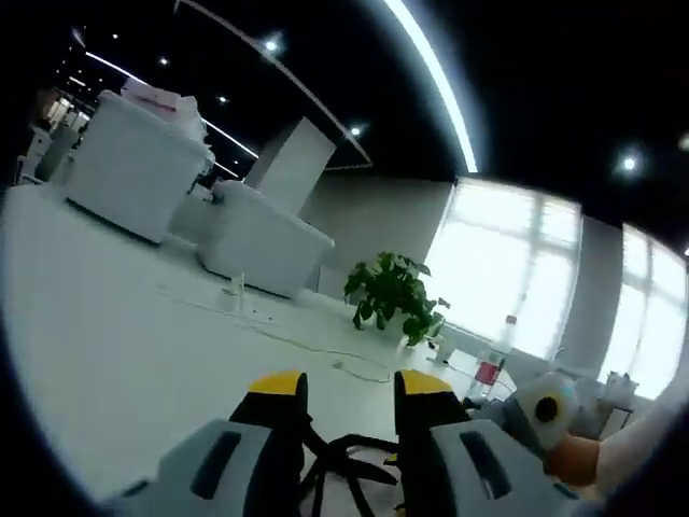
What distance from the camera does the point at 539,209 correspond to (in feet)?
6.313

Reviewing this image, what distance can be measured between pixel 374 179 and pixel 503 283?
264.6cm

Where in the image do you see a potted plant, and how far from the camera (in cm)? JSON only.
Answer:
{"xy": [393, 295], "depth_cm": 80.1}

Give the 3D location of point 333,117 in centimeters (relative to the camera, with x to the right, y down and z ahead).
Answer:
(-25.3, -194.5, 260.7)

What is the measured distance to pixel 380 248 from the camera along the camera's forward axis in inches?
122.04

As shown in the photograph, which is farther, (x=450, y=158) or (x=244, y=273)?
(x=450, y=158)

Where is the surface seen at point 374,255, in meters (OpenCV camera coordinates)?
(0.303, -0.095, 3.119)

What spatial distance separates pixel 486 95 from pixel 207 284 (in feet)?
8.509

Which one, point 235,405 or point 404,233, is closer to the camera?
point 235,405

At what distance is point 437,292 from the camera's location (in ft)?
8.062

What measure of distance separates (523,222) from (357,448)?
2.790m

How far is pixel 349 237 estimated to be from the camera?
3.508 meters

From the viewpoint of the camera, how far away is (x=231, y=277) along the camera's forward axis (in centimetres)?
57.1

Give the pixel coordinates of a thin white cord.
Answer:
(280, 335)

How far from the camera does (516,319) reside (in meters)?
0.479

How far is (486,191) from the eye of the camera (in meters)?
2.447

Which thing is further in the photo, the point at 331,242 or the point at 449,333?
the point at 449,333

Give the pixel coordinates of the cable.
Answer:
(350, 458)

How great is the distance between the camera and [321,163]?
3.174m

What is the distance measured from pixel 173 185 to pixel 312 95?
8.784 feet
